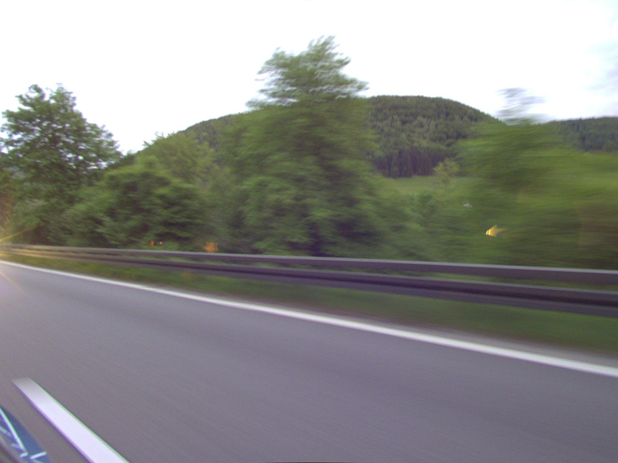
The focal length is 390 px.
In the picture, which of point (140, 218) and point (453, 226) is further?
point (453, 226)

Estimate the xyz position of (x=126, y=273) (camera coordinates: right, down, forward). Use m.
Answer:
(-6.44, 1.45, 13.67)

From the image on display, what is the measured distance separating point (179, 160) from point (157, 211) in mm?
40927

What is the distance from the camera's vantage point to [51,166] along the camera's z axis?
35345 millimetres

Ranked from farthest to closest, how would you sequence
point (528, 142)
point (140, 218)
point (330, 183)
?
point (330, 183) > point (140, 218) > point (528, 142)

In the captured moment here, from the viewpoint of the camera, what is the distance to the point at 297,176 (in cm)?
2559

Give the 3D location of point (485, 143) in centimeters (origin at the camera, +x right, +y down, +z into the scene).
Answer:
(602, -292, 1306)

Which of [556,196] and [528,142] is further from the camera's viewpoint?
[528,142]

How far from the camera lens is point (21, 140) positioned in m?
34.6

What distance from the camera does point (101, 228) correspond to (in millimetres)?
27908

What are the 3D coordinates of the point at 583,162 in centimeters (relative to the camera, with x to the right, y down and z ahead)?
(807, -198, 1123)

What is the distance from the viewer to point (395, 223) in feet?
103

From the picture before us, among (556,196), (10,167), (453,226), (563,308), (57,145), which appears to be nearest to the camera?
(563,308)

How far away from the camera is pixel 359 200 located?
25.4 metres

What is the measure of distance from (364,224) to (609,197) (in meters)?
16.1

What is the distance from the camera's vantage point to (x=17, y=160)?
113 ft

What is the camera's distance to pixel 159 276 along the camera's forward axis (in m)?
12.1

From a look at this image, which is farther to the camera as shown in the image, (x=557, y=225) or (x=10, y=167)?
(x=10, y=167)

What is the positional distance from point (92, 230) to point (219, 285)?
62.7 ft

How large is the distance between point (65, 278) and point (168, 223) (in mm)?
10113

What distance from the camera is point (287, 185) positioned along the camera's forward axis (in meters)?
22.6

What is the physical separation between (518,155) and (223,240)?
1736 centimetres

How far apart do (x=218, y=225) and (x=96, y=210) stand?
831 cm
